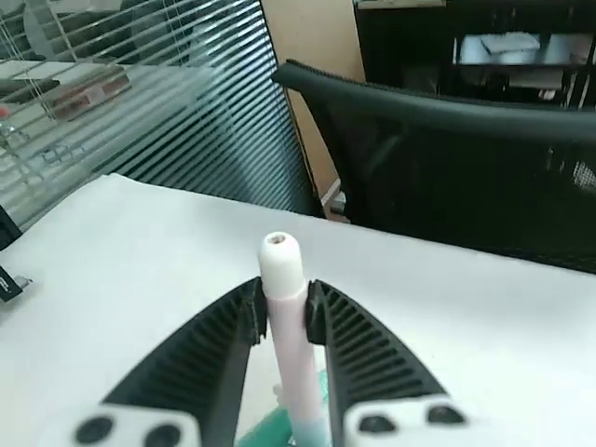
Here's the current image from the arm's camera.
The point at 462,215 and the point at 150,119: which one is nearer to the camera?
Of the point at 462,215 and the point at 150,119, the lower depth value goes to the point at 462,215.

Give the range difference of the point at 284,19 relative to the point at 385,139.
Behind the point at 385,139, at a greater camera distance, sits the point at 284,19, by 80.1 centimetres.

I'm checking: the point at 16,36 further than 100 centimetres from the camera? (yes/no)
No

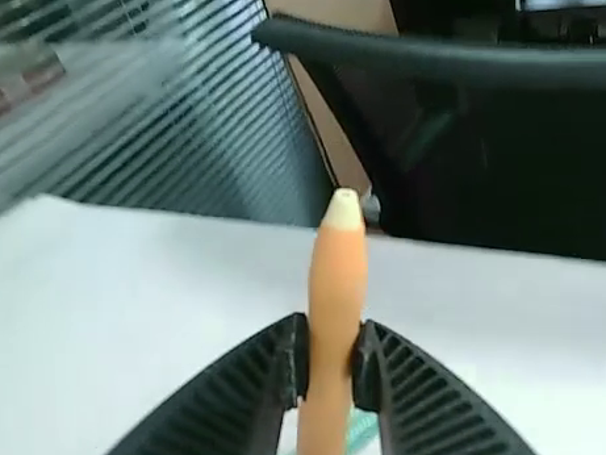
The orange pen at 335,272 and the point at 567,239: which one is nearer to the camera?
Of the orange pen at 335,272 and the point at 567,239, the lower depth value goes to the orange pen at 335,272.

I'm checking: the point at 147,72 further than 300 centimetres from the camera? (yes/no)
No

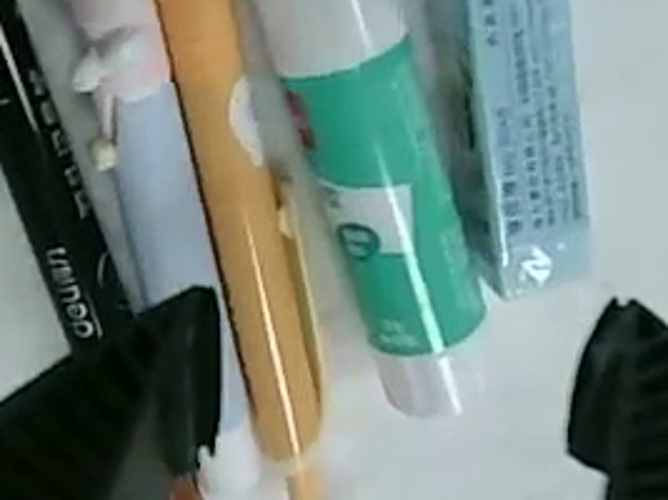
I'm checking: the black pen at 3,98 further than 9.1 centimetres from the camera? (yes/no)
Yes

